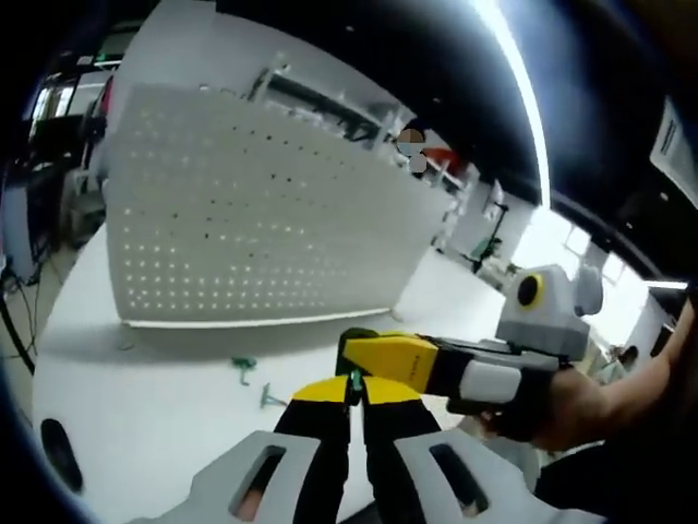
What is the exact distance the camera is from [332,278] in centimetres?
48.1

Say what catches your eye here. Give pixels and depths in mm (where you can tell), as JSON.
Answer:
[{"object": "table", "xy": [142, 382]}, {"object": "small green hook", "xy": [353, 379], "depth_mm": 110}, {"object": "pegboard plate", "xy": [251, 218], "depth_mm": 314}]

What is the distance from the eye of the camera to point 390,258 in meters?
0.561

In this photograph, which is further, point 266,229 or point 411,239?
point 411,239

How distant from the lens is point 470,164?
14.060 feet

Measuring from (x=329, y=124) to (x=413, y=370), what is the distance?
2532mm

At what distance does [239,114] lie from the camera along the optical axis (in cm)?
22.1

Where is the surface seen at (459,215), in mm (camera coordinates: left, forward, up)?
(-2228, 4376, 1076)

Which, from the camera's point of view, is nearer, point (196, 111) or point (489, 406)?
point (489, 406)

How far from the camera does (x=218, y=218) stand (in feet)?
0.931

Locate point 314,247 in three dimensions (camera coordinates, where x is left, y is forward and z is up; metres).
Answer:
(0.068, 0.412, 0.036)

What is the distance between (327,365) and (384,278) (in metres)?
0.272

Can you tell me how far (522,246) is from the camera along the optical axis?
418.5 cm

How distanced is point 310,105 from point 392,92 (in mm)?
1415

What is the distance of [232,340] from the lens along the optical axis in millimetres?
362

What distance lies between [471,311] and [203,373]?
1072 millimetres

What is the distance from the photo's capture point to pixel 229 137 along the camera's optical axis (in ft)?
0.761

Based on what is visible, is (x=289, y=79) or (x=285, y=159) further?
(x=289, y=79)
